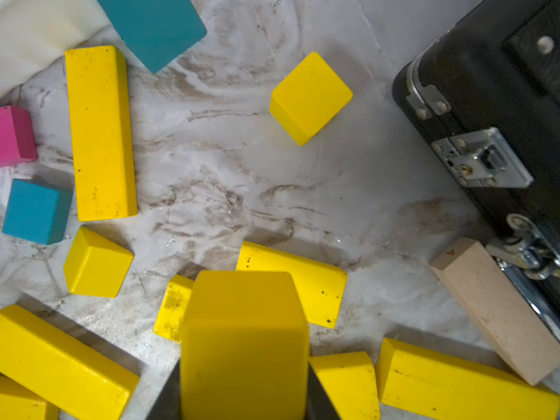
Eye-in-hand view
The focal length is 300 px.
<question>Say the depth of the spot at (92, 409).</question>
<answer>16.7 centimeters</answer>
<question>What's the camera depth reading for the spot at (530, 153)?</question>
<answer>13.1 centimeters</answer>
<question>Is the distance from the camera to the spot at (423, 281) greater than the distance to the spot at (131, 190)? True or false?</question>
<answer>true</answer>
